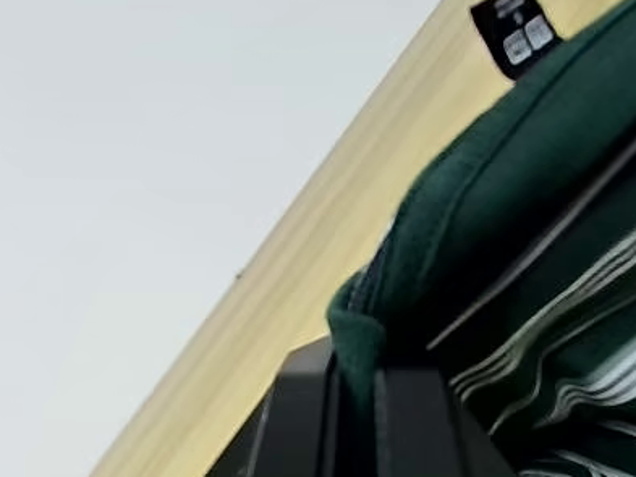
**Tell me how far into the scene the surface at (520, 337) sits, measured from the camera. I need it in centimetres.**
roughly 9.9 centimetres

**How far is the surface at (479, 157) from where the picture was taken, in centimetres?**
roughly 7.5 centimetres

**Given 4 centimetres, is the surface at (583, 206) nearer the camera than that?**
no

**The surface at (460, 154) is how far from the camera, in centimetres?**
roughly 7.8 centimetres

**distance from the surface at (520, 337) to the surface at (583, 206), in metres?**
roughly 0.029 metres

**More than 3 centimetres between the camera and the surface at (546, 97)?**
yes

